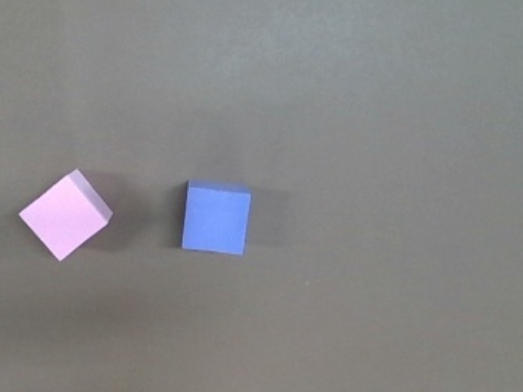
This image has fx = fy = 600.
If the pink block at pixel (x=70, y=213) is handed over to where the light blue block at pixel (x=217, y=206) sits, which way does it travel in the image, left or right?
A: left
B: right
B
To guard the light blue block at pixel (x=217, y=206) against a sideways collision with the pink block at pixel (x=70, y=213), on which side of the light blue block at pixel (x=217, y=206) should a bumper go, left or right?
A: left
B: right
A
